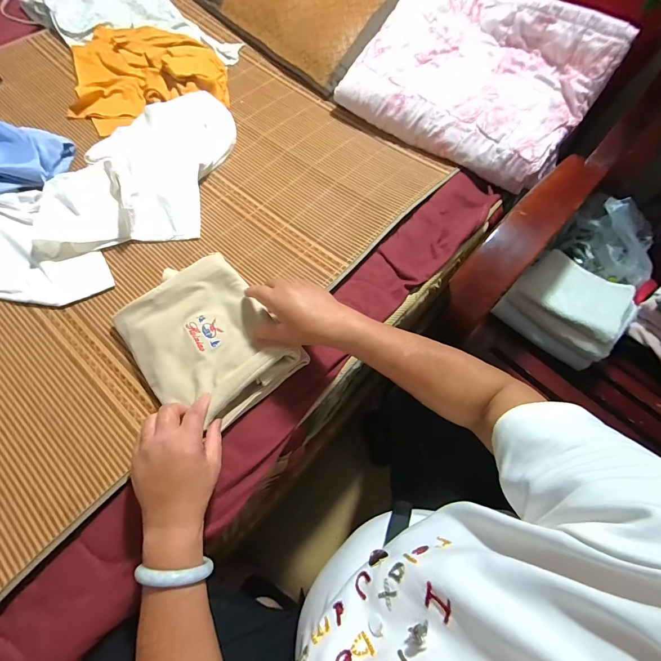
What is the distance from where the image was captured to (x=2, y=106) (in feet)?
2.48

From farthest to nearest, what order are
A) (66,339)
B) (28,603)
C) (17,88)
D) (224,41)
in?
(224,41) > (17,88) > (66,339) > (28,603)

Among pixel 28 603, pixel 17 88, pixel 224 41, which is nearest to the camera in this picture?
pixel 28 603

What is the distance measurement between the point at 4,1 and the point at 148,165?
0.83 m

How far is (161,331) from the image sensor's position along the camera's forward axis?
1.620ft

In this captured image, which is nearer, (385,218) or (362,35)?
(385,218)

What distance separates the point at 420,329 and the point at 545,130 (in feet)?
1.43

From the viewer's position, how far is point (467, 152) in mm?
666

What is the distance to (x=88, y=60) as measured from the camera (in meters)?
0.81

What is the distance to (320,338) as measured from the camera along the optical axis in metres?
0.43

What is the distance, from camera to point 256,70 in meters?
0.84

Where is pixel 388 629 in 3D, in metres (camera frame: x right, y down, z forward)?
(0.047, 0.240, 0.279)

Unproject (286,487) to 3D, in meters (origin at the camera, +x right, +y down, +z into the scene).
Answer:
(-0.076, 0.275, 0.606)

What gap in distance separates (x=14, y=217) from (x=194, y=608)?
2.292ft

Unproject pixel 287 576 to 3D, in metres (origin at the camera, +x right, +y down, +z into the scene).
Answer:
(-0.099, 0.563, 0.795)

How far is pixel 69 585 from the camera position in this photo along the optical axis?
39.4 centimetres

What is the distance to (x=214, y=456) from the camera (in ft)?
1.34

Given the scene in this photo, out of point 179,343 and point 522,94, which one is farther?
point 522,94

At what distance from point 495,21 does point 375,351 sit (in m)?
0.76

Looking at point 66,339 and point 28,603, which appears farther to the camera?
point 66,339

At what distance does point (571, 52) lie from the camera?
0.65m

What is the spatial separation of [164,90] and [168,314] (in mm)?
593

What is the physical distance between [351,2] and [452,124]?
0.42m
